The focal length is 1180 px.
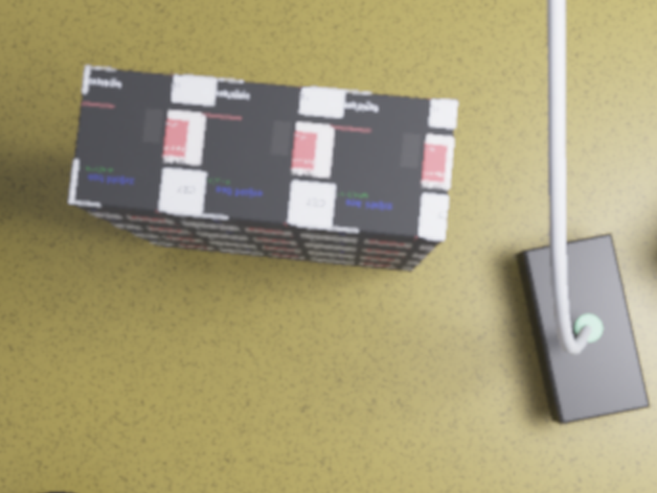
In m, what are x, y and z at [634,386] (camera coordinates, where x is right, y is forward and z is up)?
(0.181, 0.702, -0.082)

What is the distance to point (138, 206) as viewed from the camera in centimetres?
50.2

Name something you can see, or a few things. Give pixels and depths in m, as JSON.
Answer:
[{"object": "box", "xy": [265, 167], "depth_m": 0.503}]

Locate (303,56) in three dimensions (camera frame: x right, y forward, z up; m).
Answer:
(-0.016, 0.758, 0.122)

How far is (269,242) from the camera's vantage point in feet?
2.02

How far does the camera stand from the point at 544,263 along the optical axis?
2.324ft

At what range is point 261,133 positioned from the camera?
504 millimetres

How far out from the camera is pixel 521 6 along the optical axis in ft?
2.49

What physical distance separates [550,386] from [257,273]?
7.62 inches

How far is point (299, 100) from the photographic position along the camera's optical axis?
505 mm

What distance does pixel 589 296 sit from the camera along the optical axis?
706 millimetres

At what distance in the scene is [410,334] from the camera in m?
0.74
